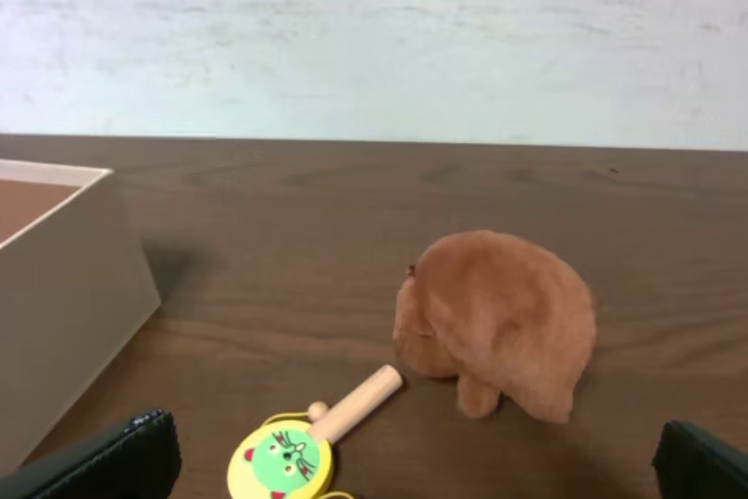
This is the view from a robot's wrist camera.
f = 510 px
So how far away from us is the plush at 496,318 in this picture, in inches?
9.7 in.

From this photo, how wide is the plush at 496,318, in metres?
0.106 m.

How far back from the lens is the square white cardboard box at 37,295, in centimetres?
25.1 cm.

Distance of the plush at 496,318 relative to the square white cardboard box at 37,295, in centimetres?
22.7 cm.

